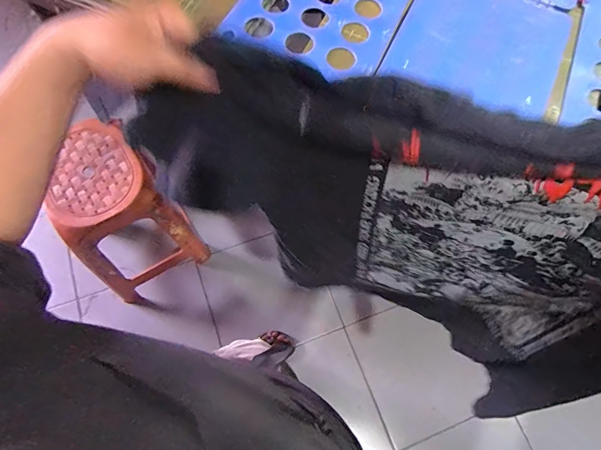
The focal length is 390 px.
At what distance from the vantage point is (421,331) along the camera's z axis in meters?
1.264

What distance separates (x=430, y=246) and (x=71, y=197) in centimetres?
84.0

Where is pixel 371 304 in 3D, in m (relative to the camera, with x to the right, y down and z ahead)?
(0.234, 0.264, 1.278)

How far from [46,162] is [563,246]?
1.468ft

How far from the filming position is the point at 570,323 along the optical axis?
448 millimetres

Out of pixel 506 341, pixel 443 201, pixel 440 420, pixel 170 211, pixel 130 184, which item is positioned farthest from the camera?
pixel 440 420

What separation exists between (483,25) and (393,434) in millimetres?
1167

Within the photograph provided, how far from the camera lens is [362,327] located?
1.294 m

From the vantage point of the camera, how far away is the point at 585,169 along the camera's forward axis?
0.251m

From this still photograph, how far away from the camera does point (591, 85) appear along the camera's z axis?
1.742ft

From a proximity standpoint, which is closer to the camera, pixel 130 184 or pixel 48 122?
pixel 48 122

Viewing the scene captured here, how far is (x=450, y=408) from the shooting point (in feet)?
3.944

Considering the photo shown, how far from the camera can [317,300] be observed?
1284 millimetres

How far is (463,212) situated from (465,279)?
5.09 inches

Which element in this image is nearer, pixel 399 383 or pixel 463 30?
pixel 463 30

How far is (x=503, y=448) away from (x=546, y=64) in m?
1.134

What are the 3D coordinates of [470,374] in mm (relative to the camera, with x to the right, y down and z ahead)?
(530, 468, 1206)

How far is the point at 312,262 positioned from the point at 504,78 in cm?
44.8

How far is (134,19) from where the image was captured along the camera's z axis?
0.816ft

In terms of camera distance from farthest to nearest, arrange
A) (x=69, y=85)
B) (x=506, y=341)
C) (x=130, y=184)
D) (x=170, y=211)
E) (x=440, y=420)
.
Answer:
(x=440, y=420)
(x=170, y=211)
(x=130, y=184)
(x=506, y=341)
(x=69, y=85)

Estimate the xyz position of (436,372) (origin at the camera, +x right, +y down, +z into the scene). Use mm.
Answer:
(436, 472, 1239)

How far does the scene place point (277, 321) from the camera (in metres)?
1.291

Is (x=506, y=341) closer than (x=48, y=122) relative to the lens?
No
